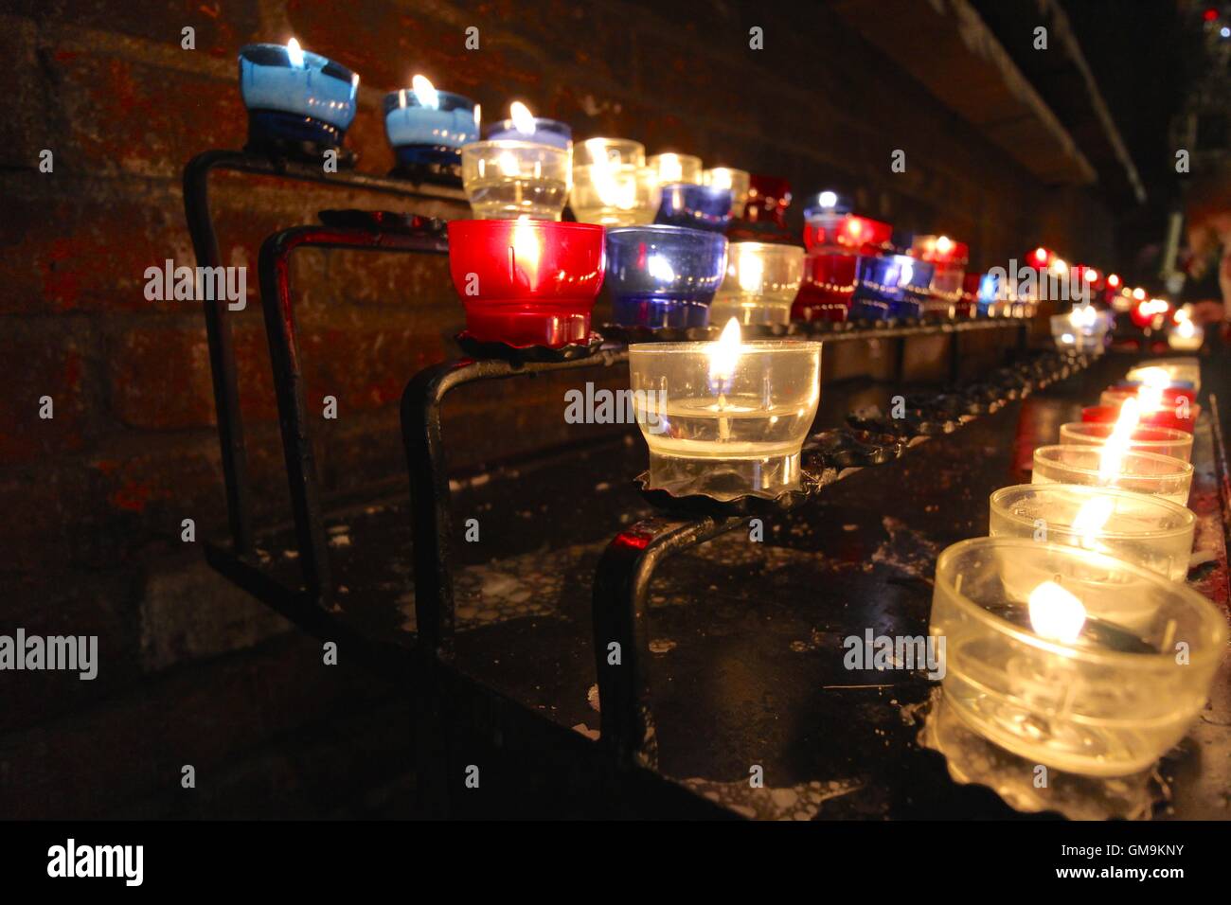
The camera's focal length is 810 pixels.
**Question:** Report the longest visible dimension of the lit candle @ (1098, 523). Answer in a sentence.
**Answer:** At full length, the lit candle @ (1098, 523) measures close to 2.9 inches.

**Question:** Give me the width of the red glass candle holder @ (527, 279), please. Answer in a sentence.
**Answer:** The true width of the red glass candle holder @ (527, 279) is 2.2 inches.

